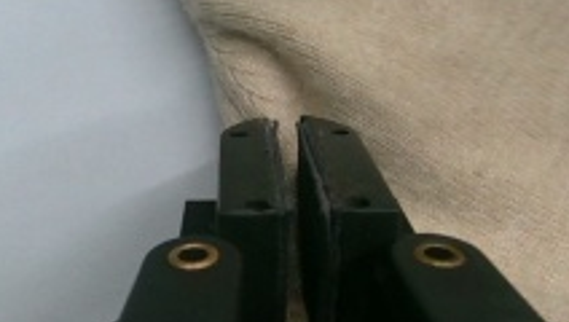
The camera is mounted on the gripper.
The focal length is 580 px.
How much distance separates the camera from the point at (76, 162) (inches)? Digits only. 5
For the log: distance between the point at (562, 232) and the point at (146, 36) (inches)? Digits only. 4
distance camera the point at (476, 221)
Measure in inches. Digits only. 4
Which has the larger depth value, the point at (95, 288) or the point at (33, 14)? point at (33, 14)
